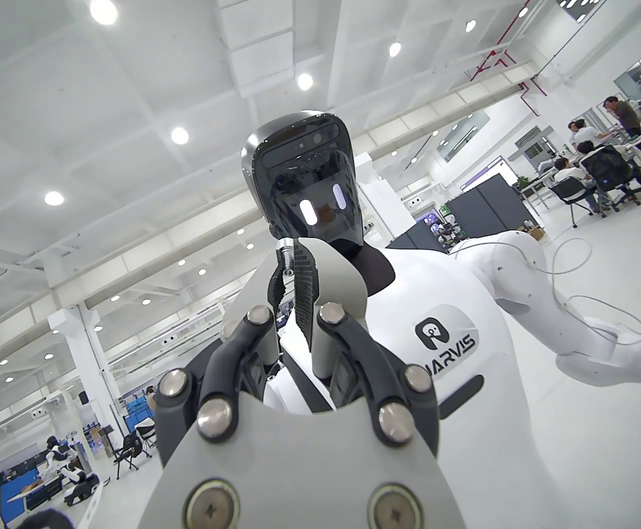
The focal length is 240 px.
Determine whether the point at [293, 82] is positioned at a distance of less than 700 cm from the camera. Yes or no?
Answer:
yes
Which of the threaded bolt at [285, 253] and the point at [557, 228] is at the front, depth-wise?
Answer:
the threaded bolt at [285, 253]
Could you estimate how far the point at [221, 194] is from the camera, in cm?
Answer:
approx. 488.4 cm
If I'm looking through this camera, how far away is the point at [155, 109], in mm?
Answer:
approx. 3056 mm
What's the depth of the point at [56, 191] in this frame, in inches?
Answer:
approx. 127.4 in
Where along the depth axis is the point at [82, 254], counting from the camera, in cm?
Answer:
approx. 439.7 cm
